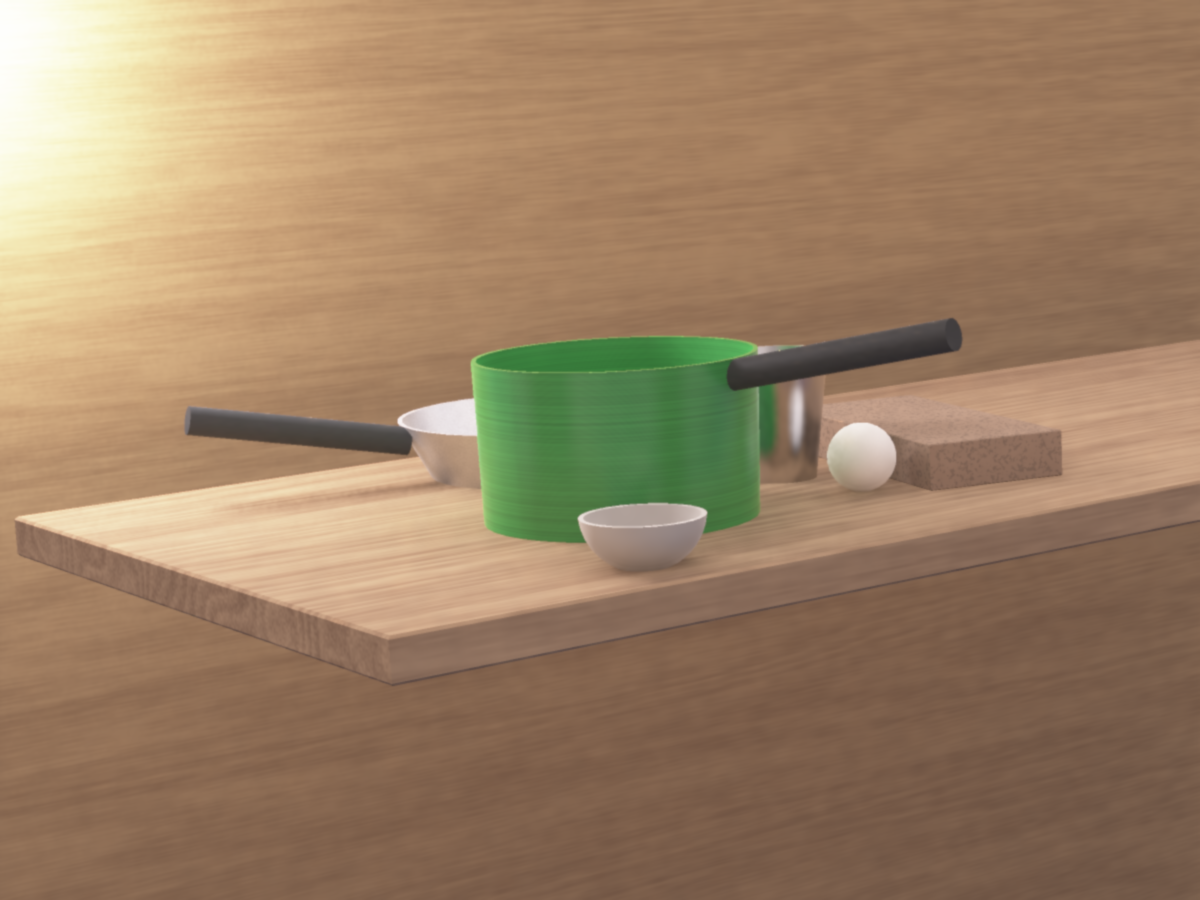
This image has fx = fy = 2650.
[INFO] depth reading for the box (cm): 190
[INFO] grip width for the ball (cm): 5
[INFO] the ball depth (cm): 188
